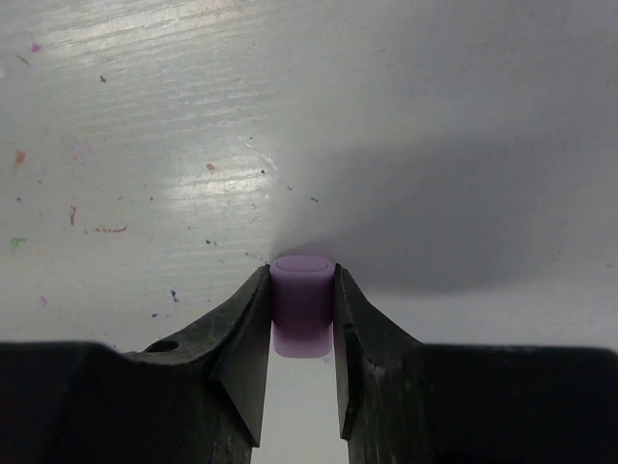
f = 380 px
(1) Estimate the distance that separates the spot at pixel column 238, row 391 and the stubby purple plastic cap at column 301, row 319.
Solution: About 5.7 cm.
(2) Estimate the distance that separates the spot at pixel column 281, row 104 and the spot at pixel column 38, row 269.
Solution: About 13.0 cm.
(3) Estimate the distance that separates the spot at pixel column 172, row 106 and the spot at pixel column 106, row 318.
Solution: About 10.6 cm.
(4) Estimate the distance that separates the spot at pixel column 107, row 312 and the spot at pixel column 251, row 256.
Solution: About 7.6 cm.
